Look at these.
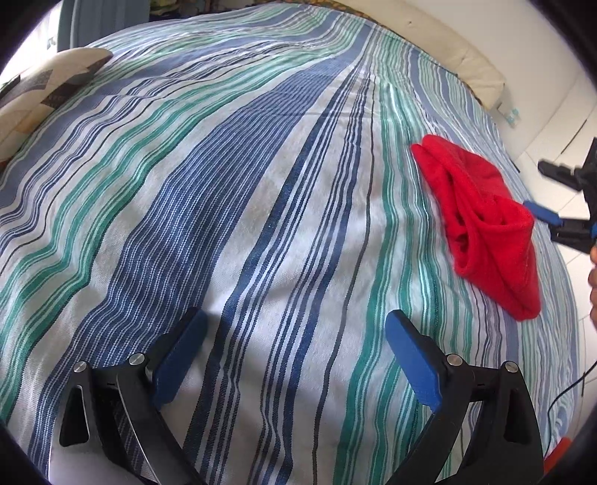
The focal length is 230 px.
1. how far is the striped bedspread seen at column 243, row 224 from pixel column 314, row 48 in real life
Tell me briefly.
67.9 cm or so.
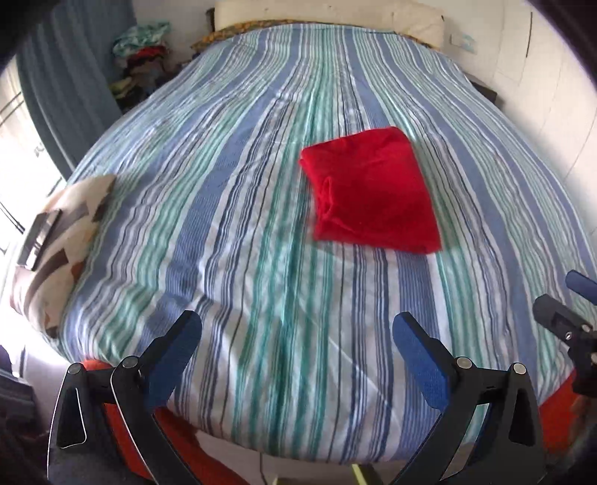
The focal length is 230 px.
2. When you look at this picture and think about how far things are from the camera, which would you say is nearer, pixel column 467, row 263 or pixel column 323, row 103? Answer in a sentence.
It looks like pixel column 467, row 263 is nearer.
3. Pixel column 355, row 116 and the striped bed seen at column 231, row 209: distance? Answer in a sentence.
They're about 39.4 cm apart.
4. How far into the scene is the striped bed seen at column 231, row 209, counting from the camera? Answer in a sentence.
Its depth is about 34.8 cm.
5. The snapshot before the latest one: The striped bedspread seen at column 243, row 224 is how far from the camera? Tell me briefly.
12.2 cm or so.
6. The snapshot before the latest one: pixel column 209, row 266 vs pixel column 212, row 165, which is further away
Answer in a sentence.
It's pixel column 212, row 165.
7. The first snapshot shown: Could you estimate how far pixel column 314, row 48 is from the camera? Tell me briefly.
49.2 cm or so.
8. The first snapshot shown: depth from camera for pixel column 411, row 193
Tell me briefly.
About 19.0 cm.
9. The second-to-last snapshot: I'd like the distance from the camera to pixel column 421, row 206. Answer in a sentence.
It's about 18.5 cm away.
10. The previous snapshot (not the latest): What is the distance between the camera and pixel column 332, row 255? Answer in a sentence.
That's 13.0 cm.
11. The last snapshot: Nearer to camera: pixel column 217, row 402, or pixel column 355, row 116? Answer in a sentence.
That's pixel column 217, row 402.
